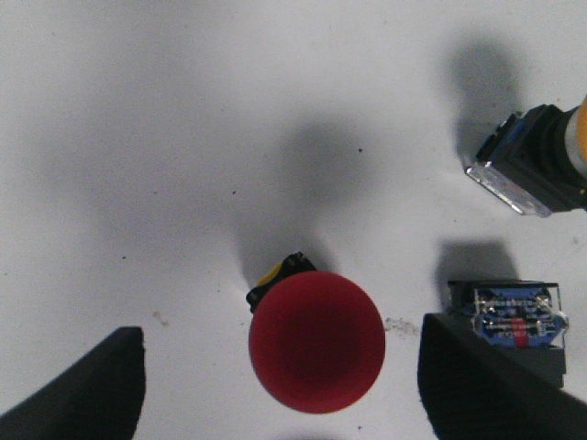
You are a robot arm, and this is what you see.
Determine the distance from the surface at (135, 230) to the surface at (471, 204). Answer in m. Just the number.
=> 0.153
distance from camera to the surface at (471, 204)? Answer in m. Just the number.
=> 0.208
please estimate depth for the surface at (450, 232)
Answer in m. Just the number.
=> 0.207
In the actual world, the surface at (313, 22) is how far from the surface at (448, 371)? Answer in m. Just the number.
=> 0.161
